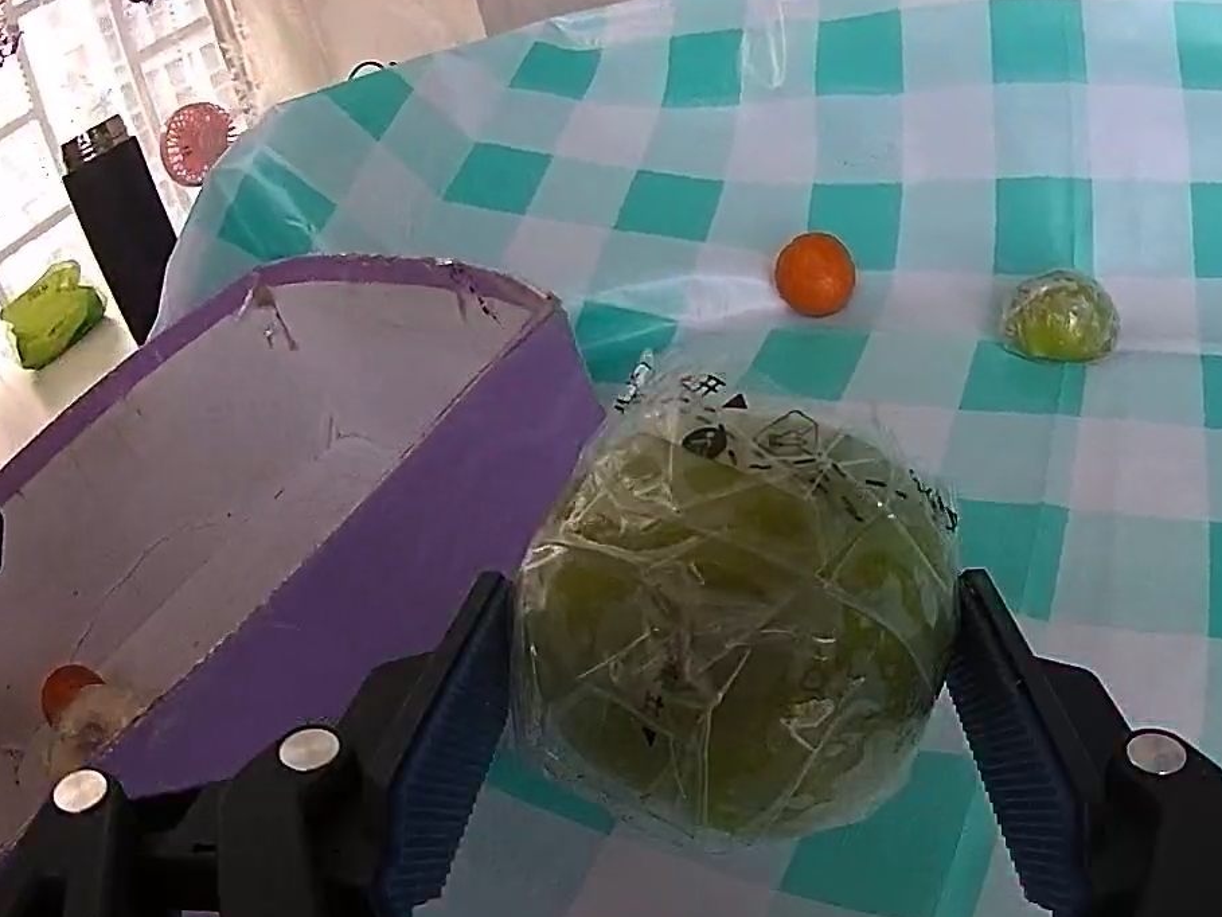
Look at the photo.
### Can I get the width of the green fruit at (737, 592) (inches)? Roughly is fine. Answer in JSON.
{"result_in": 2}

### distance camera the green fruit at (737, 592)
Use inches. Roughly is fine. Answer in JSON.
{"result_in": 3}

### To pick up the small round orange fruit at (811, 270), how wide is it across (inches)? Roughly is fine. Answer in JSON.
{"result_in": 2}

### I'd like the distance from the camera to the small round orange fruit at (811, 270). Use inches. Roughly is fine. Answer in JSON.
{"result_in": 17}

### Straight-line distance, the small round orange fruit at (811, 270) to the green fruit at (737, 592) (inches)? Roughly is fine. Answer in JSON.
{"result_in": 14}

